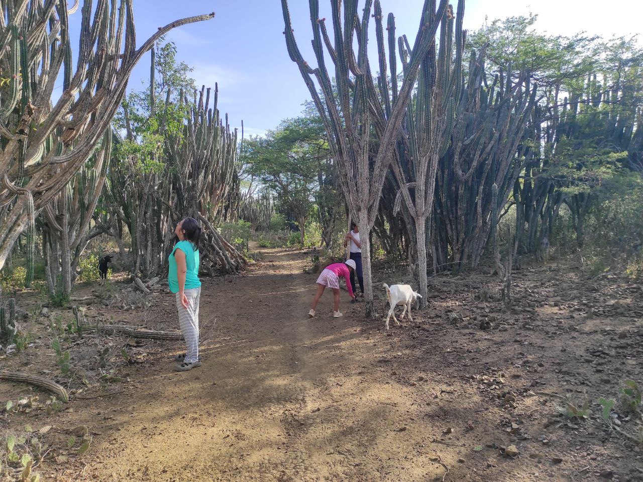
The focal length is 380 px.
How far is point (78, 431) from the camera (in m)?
2.602
